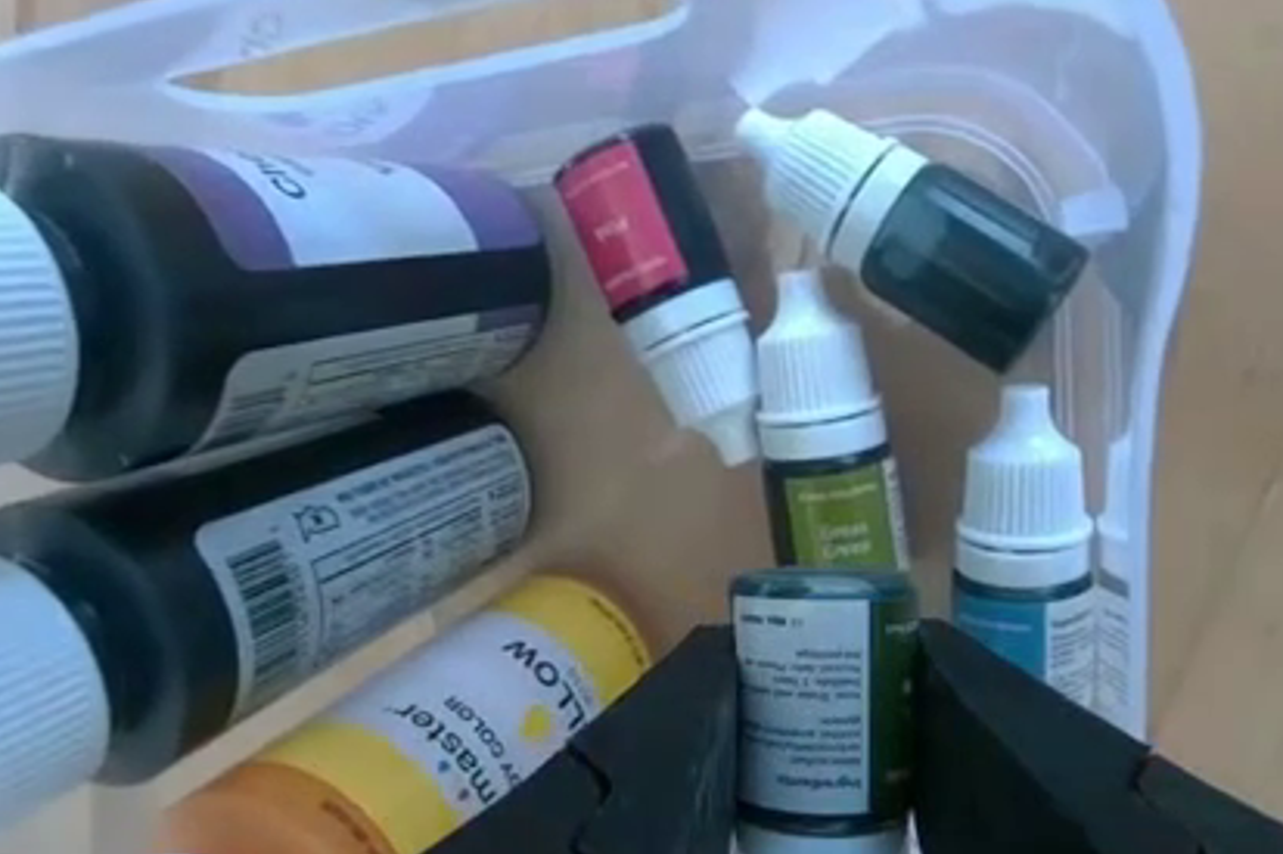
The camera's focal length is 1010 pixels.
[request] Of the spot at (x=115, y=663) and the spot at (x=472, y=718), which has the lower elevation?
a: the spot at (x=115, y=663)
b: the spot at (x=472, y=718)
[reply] b
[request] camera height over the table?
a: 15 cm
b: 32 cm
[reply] a
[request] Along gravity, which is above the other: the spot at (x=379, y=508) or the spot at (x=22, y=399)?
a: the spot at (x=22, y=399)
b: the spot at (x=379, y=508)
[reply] a
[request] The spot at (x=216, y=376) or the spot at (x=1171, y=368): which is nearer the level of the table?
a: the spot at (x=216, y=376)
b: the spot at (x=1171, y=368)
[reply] b
